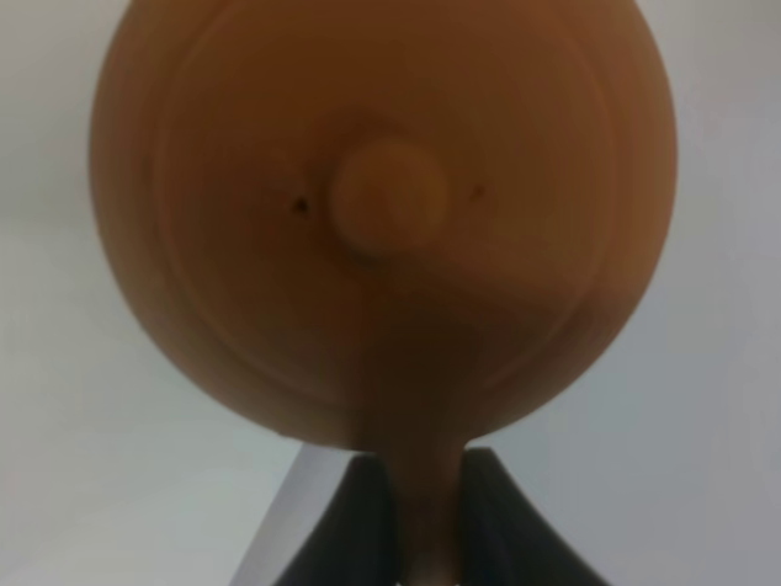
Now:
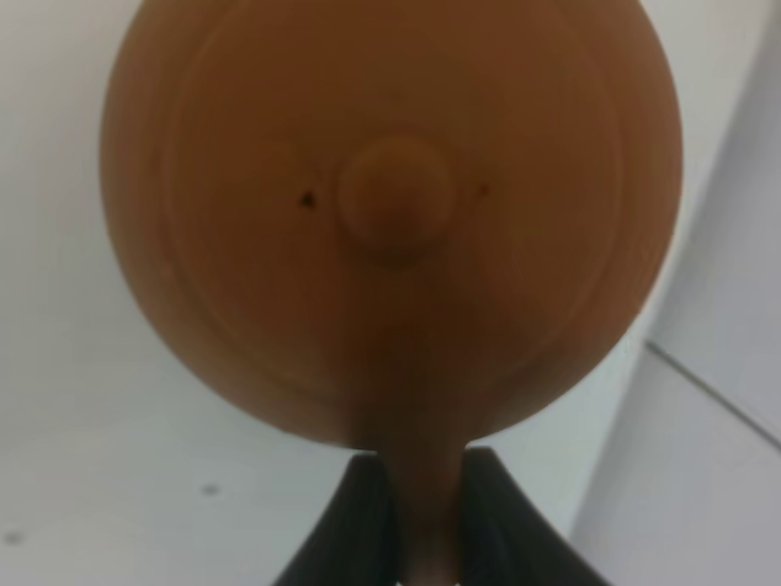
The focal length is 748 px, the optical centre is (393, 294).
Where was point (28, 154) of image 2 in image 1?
out of view
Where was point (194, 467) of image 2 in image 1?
out of view
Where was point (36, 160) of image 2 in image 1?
out of view
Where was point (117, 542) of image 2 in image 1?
out of view
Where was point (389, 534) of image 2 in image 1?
on the gripper
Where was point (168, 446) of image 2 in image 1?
out of view
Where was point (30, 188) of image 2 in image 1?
out of view
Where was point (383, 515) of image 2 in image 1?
on the gripper
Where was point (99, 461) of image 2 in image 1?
out of view
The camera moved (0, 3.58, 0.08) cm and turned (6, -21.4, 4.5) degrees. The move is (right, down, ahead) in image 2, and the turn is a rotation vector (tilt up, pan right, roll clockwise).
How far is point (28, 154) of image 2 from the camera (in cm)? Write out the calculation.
Same point in image 1: out of view, so can't triangulate
Depth ≈ 17.2 cm
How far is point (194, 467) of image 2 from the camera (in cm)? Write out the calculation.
Same point in image 1: out of view, so can't triangulate
Depth ≈ 24.3 cm
